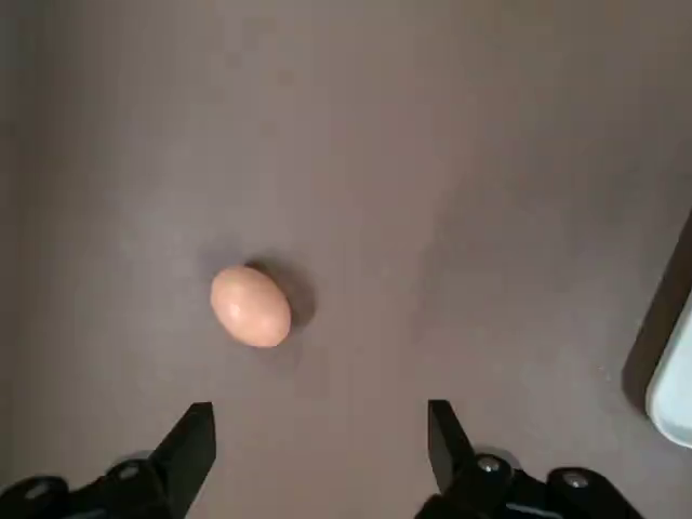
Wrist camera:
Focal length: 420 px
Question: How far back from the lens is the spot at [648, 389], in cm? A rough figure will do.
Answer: Approx. 28 cm

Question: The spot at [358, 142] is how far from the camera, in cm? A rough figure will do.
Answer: Approx. 27 cm

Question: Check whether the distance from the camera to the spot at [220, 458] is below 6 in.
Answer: No

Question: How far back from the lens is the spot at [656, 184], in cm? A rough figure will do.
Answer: Approx. 27 cm

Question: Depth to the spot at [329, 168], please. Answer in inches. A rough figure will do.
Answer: Approx. 11 in

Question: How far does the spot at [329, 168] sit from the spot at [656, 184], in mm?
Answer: Approx. 213 mm

